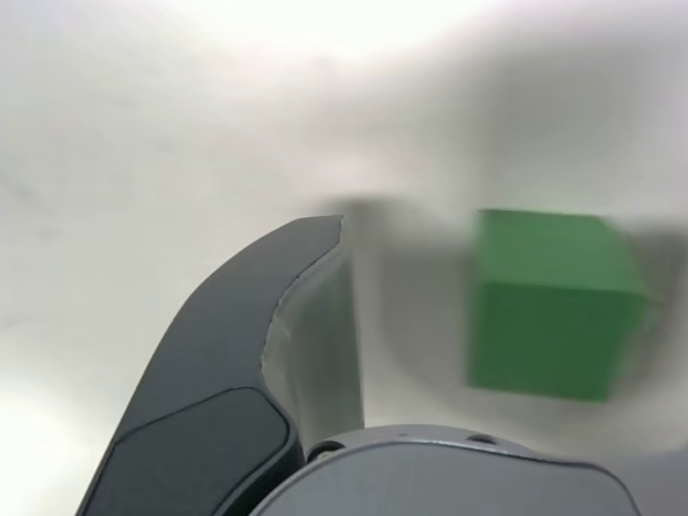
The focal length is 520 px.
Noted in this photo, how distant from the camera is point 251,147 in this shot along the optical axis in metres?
0.166

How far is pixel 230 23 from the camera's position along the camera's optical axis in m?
0.146

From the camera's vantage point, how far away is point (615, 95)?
139 mm

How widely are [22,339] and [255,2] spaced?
0.193 m

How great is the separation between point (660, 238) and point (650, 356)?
49mm

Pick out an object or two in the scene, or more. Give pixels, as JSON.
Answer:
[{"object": "green cube", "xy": [552, 303]}]

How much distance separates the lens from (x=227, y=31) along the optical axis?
0.148 metres

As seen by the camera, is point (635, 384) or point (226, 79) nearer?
point (226, 79)

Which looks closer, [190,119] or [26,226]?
[190,119]

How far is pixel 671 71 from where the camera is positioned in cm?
13.4

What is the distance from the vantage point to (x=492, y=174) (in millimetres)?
157

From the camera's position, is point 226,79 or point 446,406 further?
point 446,406

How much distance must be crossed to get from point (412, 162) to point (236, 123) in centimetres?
5.6

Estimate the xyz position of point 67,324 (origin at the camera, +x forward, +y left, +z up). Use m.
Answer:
(0.230, 0.123, -0.030)

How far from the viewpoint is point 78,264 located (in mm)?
208

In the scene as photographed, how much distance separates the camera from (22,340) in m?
0.242

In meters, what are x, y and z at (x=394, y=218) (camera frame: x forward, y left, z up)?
(0.171, -0.016, 0.013)

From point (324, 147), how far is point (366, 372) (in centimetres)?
9.7
